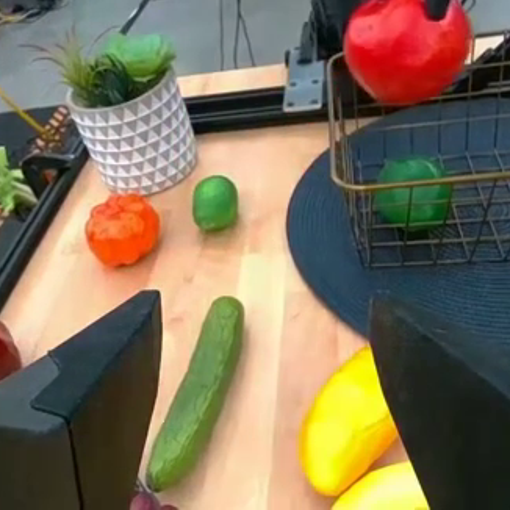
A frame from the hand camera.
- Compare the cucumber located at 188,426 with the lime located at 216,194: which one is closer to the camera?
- the cucumber
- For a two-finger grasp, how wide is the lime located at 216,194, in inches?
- 1.8 in
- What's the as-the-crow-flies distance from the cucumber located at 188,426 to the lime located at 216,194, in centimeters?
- 24.5 cm
